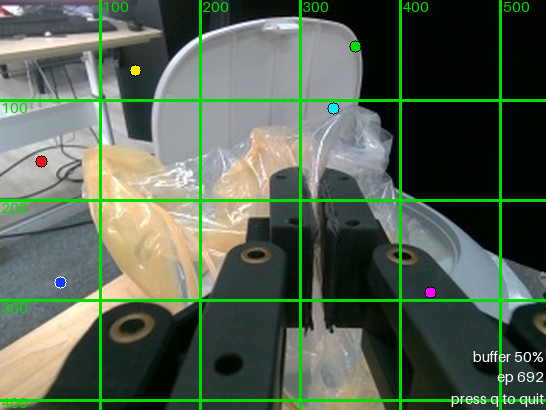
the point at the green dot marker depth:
263 mm.
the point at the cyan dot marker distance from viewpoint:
282 mm.
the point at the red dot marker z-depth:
2084 mm.
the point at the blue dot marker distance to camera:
1360 mm.
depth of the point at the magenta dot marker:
64 mm.
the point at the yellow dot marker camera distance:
1828 mm.
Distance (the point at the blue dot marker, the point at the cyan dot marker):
1397 mm.
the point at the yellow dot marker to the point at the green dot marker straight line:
1809 mm.
